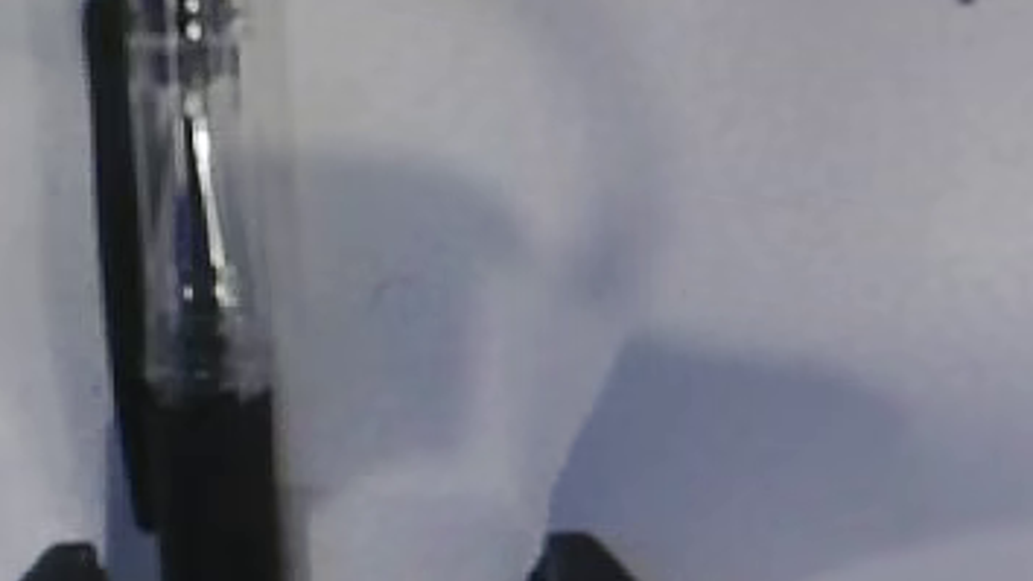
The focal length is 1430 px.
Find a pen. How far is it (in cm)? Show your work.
Location: (173, 129)
Opposite edges: (128, 479), (276, 468)
Apparent size = √((276 − 128)² + (479 − 468)²) = 148 px
True size ≈ 1.2 cm
Depth = focal length × true size / apparent size = 1430 × 1.2 / 148 = 11.6 cm
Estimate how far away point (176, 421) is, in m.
0.115
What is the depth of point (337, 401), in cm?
12.1
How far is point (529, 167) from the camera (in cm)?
11.3
